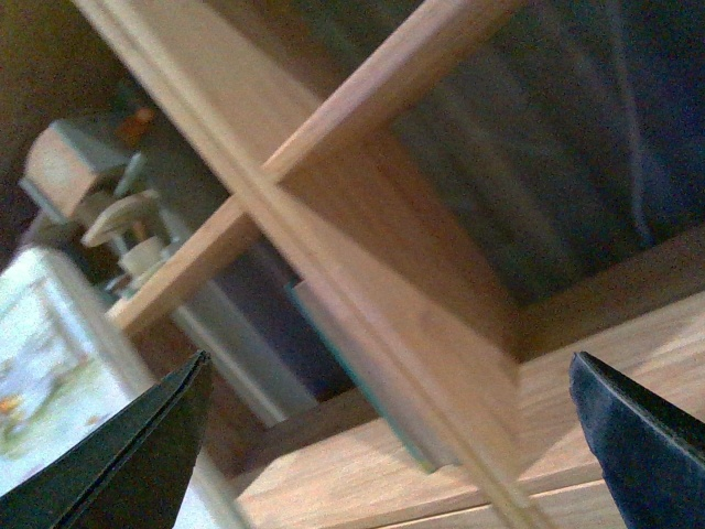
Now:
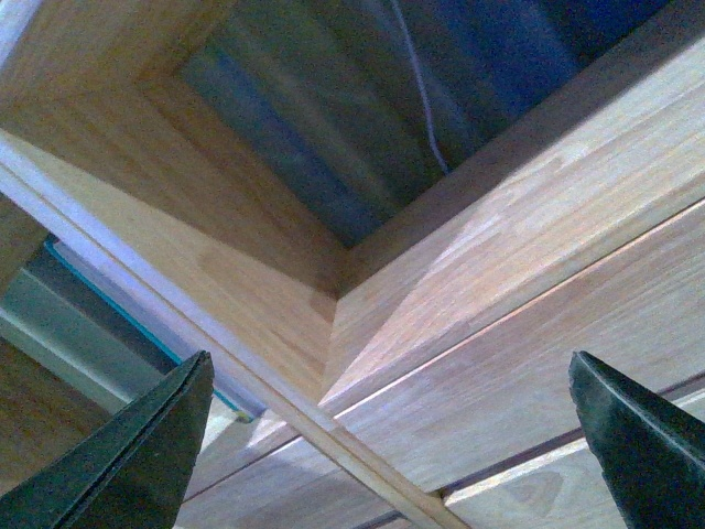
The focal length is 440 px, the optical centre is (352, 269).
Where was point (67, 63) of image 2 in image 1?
[342, 137]
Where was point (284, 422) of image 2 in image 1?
[475, 488]
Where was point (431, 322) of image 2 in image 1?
hidden
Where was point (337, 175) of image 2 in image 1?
[512, 228]
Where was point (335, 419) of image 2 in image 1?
[532, 497]
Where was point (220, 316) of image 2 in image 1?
[440, 379]
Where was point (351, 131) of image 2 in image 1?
[536, 187]
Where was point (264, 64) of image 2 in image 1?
[458, 117]
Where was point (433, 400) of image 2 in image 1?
hidden
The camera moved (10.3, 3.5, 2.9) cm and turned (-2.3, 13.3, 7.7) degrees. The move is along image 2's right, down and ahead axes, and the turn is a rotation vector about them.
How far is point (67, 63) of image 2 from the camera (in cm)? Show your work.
In image 1: (342, 137)
Lens distortion: small
Corrected for the turn = (342, 137) rotated by (2.3, -13.3, -7.7) degrees = (217, 122)
Parallax in x = 217 − 67 = 150 px
Pixels from centre = 217 − 352 = -135 px
Depth = (focal length × move right − pixels from centre × move ahead) ÷ parallax = (440 × 10.3 − (-135) × 2.9) ÷ 150 = (4532 − (-391.5)) ÷ 150 = 4923.5 ÷ 150 = 32.8 cm
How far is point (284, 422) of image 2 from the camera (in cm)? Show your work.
In image 1: (475, 488)
Lens distortion: small
Corrected for the turn = (475, 488) rotated by (2.3, -13.3, -7.7) degrees = (394, 447)
Parallax in x = 394 − 284 = 110 px
Pixels from centre = 394 − 352 = 42 px
Depth = (focal length × move right − pixels from centre × move ahead) ÷ parallax = (440 × 10.3 − 42 × 2.9) ÷ 110 = (4532 − 121.8) ÷ 110 = 4410.2 ÷ 110 = 40.1 cm
